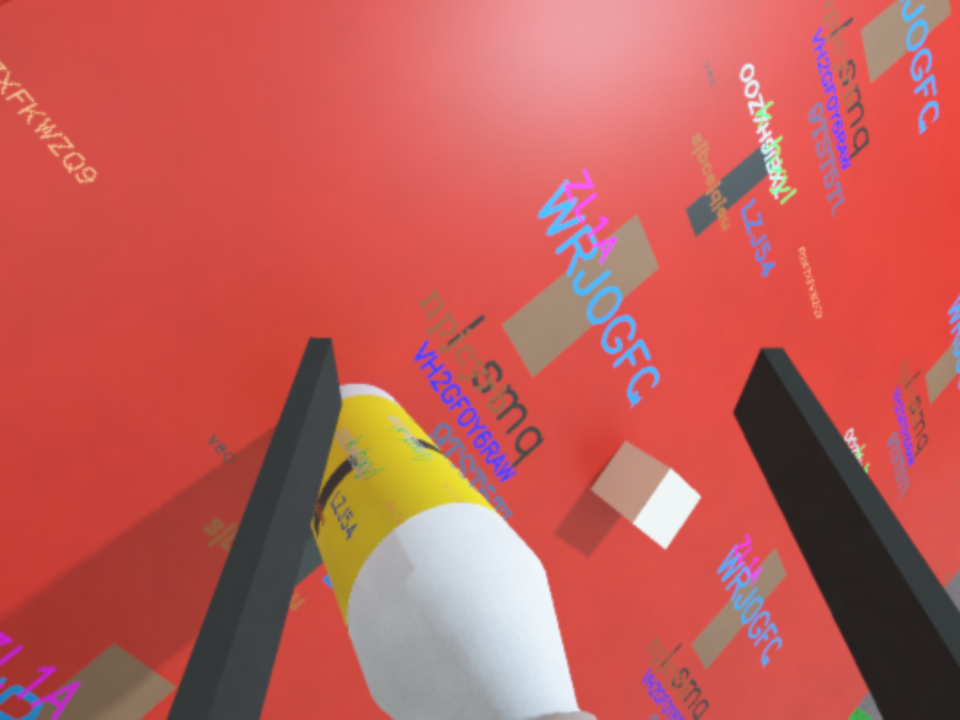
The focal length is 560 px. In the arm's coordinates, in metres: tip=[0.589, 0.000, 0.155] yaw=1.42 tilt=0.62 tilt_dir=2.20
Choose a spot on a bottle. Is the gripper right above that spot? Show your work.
Bottle: at (432, 578)
Where the gripper would land if lowered straight down: (316, 244)
Offset right in the image ≈ 0.001 m
Offset up in the image ≈ -0.073 m
Image right, in the arm's axes = (cos(yaw), sin(yaw)) = (cos(1.42), sin(1.42)) = (0.150, 0.989)
Image up, in the arm's axes = (-sin(yaw), cos(yaw)) = (-0.989, 0.150)
Move = offset right × image right + offset up × image up = 0.001 × (0.150, 0.989) + (-0.073) × (-0.989, 0.150) = (0.072, -0.010) m
Goal = tip + move = (0.589, 0.000) + (0.072, -0.010) = (0.661, -0.010) m
Distance to move = √(0.072² + (-0.010)²) = 0.073 m
Lined up (within 0.02 m)? 0.073 ≥ 0.02, so no
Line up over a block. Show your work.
Block: at (646, 493)
Where the gripper would land if lowered straight down: (316, 244)
Offset right in the image ≈ 0.179 m
Offset up in the image ≈ -0.149 m
Image right, in the arm's axes = (cos(yaw), sin(yaw)) = (cos(1.42), sin(1.42)) = (0.150, 0.989)
Image up, in the arm's axes = (-sin(yaw), cos(yaw)) = (-0.989, 0.150)
Move = offset right × image right + offset up × image up = 0.179 × (0.150, 0.989) + (-0.149) × (-0.989, 0.150) = (0.174, 0.155) m
Goal = tip + move = (0.589, 0.000) + (0.174, 0.155) = (0.763, 0.155) m
Distance to move = √(0.174² + 0.155²) = 0.233 m
Lined up before the move (within 0.02 m)? 0.233 ≥ 0.02, so no
